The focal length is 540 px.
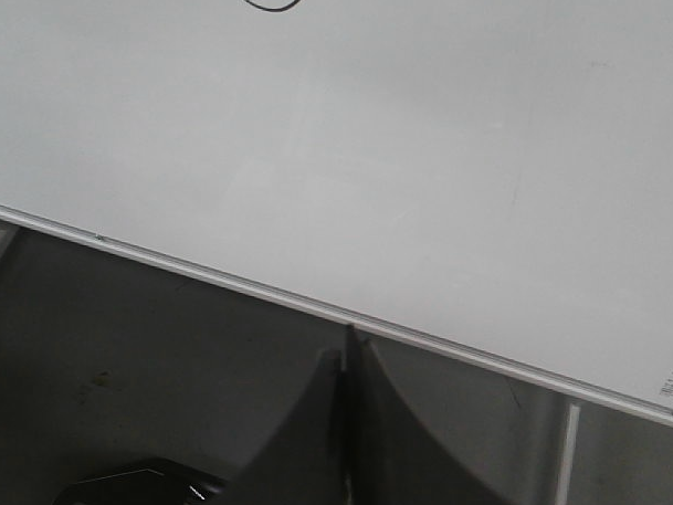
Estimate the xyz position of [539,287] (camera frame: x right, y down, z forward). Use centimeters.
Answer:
(15.5, 2.7, 41.7)

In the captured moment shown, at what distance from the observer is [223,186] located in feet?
1.470

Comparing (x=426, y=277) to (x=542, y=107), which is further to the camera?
(x=426, y=277)

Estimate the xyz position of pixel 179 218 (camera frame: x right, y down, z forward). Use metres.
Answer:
(-0.138, -0.030, 0.480)

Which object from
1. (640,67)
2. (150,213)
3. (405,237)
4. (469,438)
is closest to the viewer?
(640,67)

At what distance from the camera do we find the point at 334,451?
0.078m

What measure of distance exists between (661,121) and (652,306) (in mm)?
142

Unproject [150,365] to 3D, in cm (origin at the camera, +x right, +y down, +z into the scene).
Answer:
(-40.0, 24.2, 118.6)

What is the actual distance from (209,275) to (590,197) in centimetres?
32.4

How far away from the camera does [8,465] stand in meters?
1.122

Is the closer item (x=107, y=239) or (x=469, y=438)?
(x=107, y=239)

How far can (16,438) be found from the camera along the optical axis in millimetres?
1144

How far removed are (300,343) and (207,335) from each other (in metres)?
0.207

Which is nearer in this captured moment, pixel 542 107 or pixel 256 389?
pixel 542 107

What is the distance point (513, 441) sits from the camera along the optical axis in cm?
108.2

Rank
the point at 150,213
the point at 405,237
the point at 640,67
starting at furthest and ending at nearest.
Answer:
the point at 150,213
the point at 405,237
the point at 640,67

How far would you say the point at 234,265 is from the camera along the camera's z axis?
49.1 centimetres

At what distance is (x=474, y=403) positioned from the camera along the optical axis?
1.113 metres

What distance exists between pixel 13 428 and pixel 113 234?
0.876 meters

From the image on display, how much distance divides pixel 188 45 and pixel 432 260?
242 mm

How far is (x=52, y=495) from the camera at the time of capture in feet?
3.588

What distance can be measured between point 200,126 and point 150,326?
2.925ft

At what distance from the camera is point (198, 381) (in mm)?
1166
